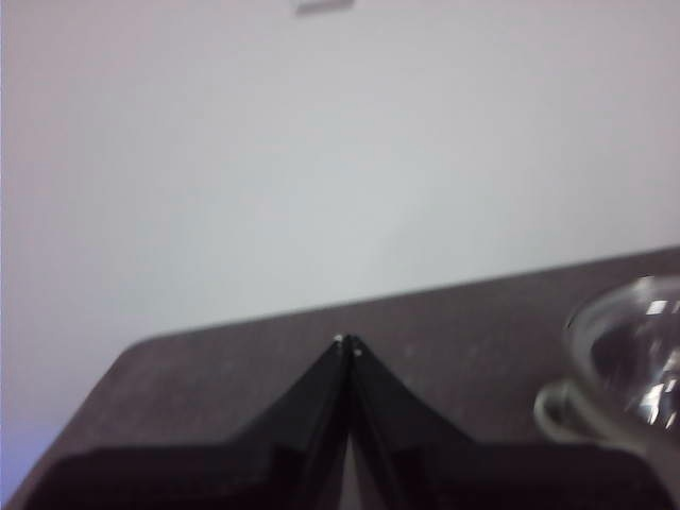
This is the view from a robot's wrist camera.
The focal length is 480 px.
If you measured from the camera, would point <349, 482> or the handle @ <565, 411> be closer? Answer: The handle @ <565, 411>, it seems.
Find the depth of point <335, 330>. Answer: Around 29.0 inches.
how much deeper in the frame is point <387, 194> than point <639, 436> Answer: That's about 20.0 inches.
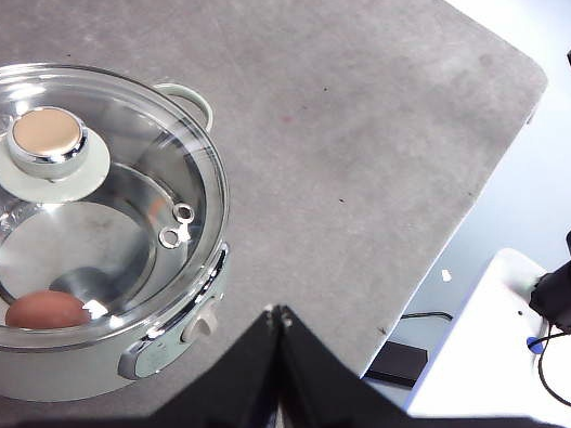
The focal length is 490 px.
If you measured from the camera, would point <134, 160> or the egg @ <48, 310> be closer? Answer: The egg @ <48, 310>, it seems.
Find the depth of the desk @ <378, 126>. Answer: Around 27.0 inches.
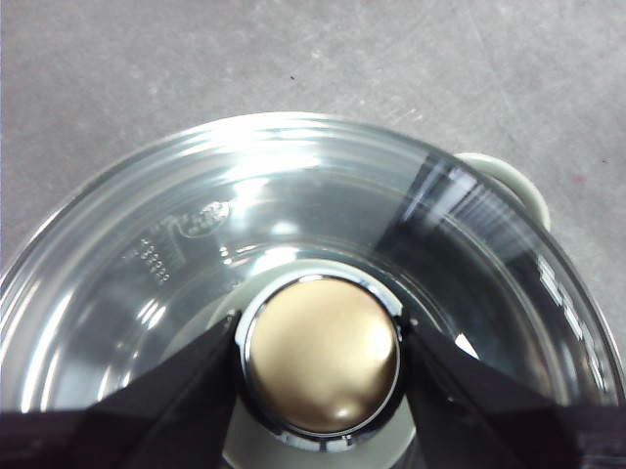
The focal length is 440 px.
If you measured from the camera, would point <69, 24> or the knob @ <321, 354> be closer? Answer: The knob @ <321, 354>, it seems.
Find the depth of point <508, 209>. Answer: Around 7.2 inches.
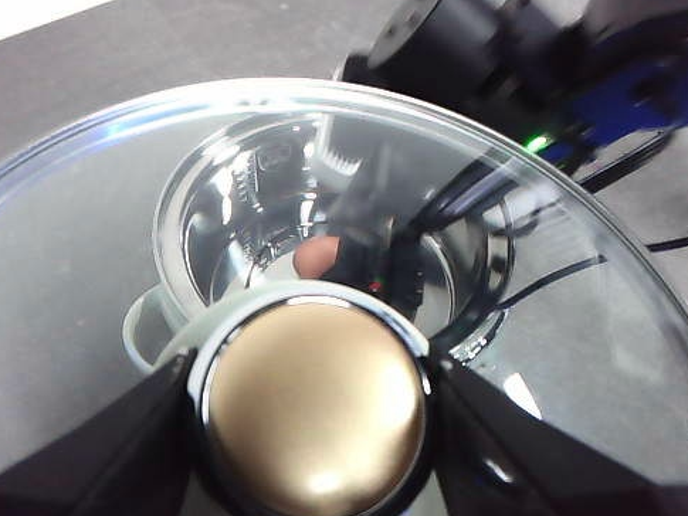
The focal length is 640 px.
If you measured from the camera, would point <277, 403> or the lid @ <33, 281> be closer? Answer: Point <277, 403>, it seems.
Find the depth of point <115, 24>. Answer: Around 29.8 inches.
